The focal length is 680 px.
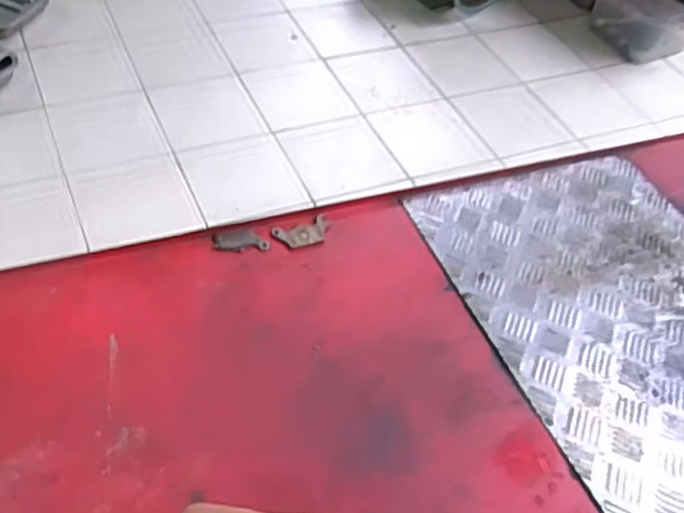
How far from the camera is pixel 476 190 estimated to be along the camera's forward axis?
1035 millimetres

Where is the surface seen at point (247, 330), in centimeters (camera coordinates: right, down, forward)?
(-11.4, 8.9, 81.4)

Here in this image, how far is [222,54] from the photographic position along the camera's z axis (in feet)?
4.721

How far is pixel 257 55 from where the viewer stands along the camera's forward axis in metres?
1.452

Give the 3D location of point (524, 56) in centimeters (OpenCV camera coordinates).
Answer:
(39.1, -43.2, 155.2)

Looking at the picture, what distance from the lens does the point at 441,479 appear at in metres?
0.718

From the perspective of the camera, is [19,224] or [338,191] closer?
[19,224]

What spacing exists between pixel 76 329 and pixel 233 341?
18.5 cm

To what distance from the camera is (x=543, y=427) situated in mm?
792

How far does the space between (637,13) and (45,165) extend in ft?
3.983

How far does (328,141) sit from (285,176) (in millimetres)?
130

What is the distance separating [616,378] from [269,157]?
69.5 centimetres

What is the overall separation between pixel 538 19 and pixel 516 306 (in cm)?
97.5

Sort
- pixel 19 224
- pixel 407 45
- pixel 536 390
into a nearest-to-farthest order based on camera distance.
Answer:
pixel 536 390
pixel 19 224
pixel 407 45

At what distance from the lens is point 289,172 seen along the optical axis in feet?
4.059

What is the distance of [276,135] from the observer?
130.3 cm

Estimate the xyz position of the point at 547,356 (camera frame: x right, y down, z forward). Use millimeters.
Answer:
(245, 121, 853)

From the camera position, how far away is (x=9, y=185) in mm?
1127

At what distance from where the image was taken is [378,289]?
0.885 m

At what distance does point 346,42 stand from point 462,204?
2.173 ft

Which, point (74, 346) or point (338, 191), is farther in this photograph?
point (338, 191)

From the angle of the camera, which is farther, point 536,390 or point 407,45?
point 407,45

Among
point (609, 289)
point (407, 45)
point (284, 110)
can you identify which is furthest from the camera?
point (407, 45)
